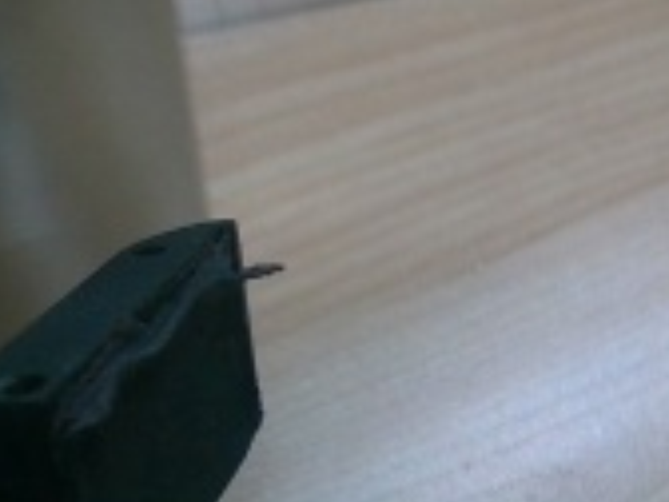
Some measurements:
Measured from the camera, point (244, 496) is 17.0 centimeters away.
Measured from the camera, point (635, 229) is 21.2 centimeters away.
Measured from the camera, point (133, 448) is 7.9 centimeters away.
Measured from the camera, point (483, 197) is 21.9 centimeters away.
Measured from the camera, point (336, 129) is 23.3 centimeters away.
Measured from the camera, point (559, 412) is 17.9 centimeters away.
